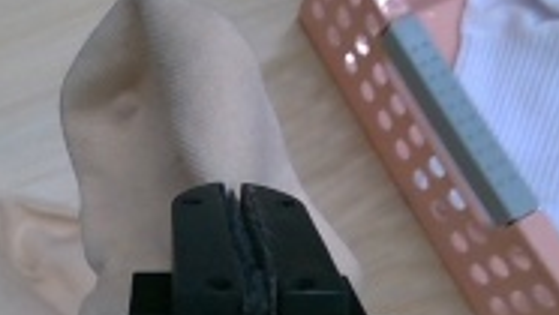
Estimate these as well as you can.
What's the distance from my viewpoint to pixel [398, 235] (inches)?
11.8
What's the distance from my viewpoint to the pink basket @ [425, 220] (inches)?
11.7
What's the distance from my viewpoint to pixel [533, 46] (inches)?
12.9
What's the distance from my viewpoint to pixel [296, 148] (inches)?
12.0
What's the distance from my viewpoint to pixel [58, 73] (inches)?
11.5
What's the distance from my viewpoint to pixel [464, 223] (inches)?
10.6
